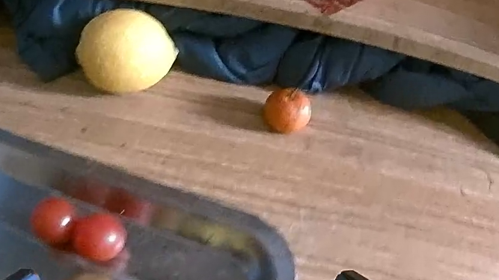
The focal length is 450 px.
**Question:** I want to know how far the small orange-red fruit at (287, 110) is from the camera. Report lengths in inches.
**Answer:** Depth: 10.7 in.

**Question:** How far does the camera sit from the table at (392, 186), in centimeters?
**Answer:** 25.8 cm.

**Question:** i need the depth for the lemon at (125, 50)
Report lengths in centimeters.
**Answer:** Depth: 27.1 cm.

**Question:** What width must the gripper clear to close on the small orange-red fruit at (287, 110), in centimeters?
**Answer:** Best guess: 3.1 cm.

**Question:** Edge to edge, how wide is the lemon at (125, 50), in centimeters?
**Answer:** Maybe 6.1 cm.

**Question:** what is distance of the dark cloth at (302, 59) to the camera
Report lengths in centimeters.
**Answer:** Roughly 29.6 cm.

